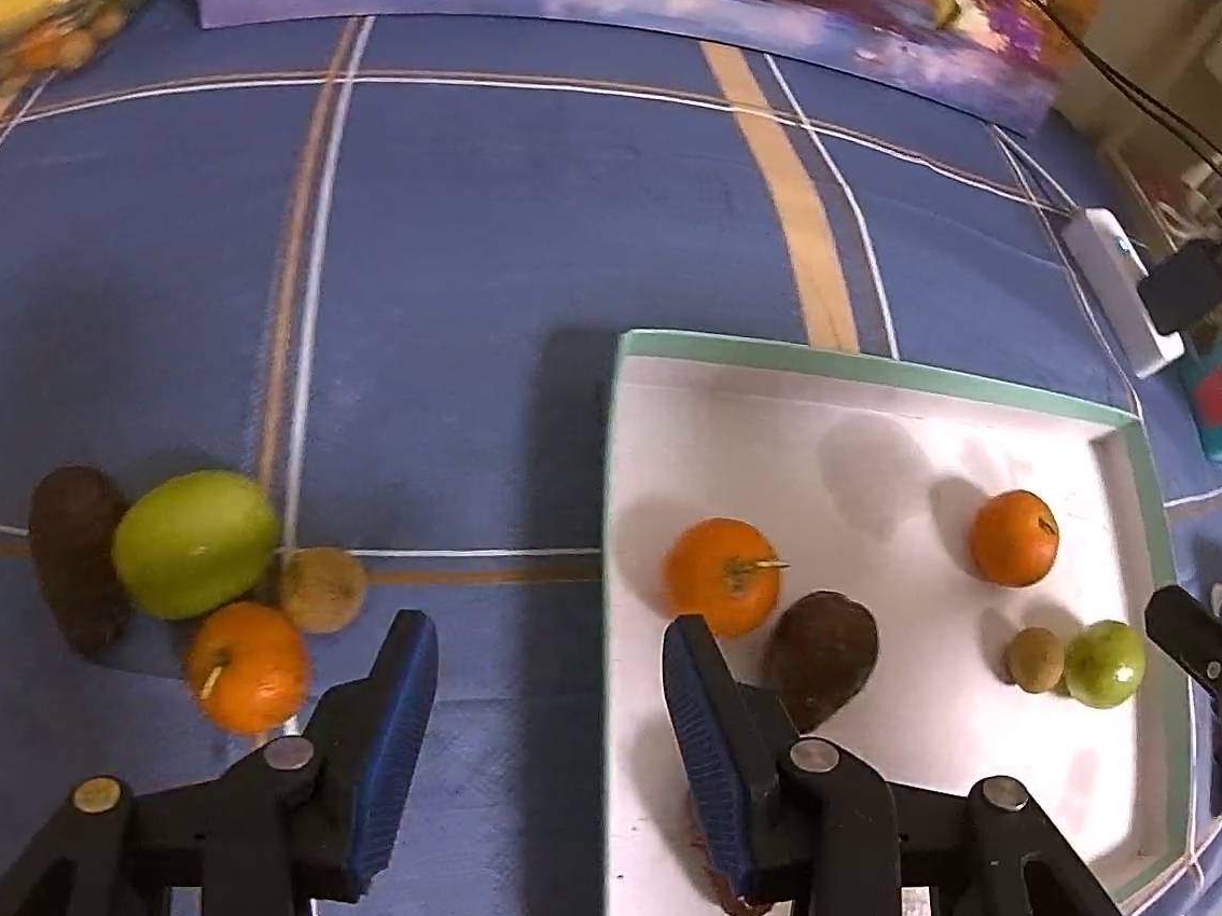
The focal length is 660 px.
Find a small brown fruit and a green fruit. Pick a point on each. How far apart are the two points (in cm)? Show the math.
Small brown fruit: pixel (323, 588), depth ≈ 17.3 cm
Green fruit: pixel (196, 542), depth ≈ 16.0 cm
Difference across the image ≈ 3.5 cm
Depth difference = 17.3 - 16.0 = 1.3 cm
Distance = sqrt(difference across the image^2 + depth difference^2) = sqrt(3.5^2 + 1.3^2) = 3.7 cm
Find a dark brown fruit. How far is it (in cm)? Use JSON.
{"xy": [78, 558], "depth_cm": 15.7}
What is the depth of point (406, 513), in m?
0.203
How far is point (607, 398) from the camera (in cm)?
20.6
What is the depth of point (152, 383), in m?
0.205
